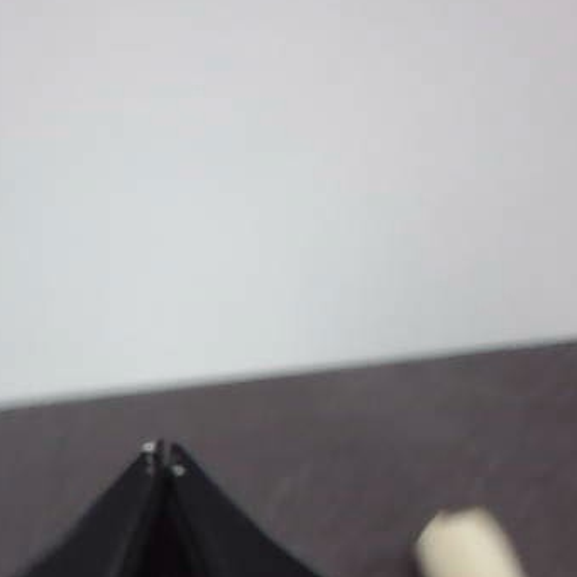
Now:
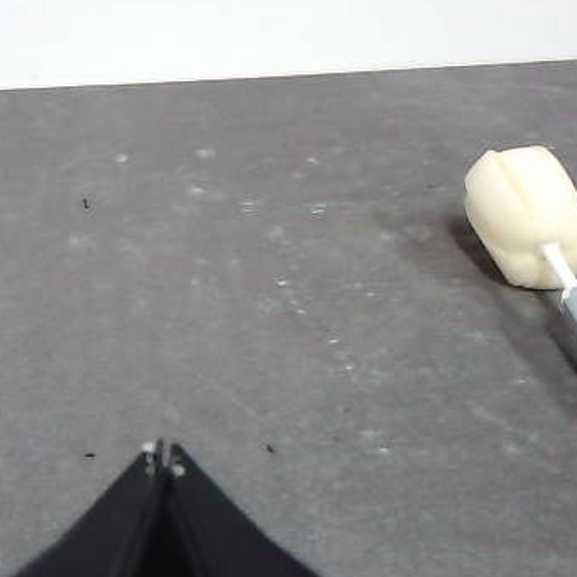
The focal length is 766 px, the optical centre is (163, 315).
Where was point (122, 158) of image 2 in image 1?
hidden
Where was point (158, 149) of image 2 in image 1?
hidden
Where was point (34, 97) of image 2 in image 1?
[26, 413]
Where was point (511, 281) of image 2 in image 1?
out of view
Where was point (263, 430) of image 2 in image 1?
out of view
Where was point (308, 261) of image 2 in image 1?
out of view
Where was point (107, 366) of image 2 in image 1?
out of view
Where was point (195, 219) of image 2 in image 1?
hidden
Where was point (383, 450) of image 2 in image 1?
out of view
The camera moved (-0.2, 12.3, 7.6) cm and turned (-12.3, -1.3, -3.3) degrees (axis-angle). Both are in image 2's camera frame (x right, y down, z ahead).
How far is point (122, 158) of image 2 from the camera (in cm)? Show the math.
Same point in image 1: hidden, so can't triangulate
Depth ≈ 57.4 cm
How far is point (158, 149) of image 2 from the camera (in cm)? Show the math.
Same point in image 1: hidden, so can't triangulate
Depth ≈ 58.6 cm
